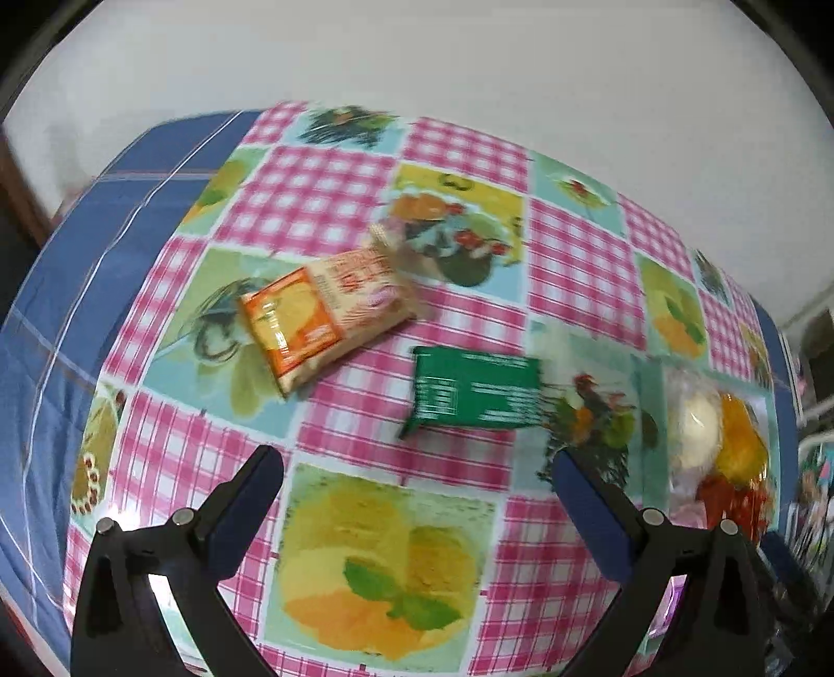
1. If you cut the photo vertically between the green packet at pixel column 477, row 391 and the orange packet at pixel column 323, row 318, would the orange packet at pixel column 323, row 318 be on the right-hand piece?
No
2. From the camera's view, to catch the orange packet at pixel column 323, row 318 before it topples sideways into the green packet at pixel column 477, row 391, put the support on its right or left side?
Right
